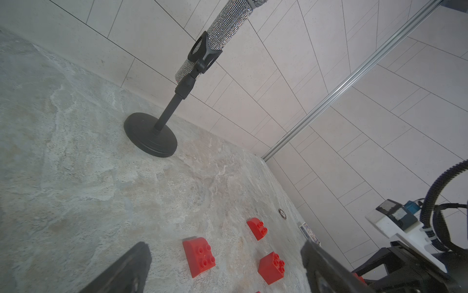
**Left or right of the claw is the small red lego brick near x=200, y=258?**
left

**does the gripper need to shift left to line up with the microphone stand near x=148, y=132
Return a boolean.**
true

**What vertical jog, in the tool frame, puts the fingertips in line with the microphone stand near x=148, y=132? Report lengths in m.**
0.024 down

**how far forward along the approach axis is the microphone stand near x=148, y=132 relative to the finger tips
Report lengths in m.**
0.240

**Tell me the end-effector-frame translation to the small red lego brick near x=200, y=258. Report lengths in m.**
0.037 left, 0.134 down and 0.076 forward

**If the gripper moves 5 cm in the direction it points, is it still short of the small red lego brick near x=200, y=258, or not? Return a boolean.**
true

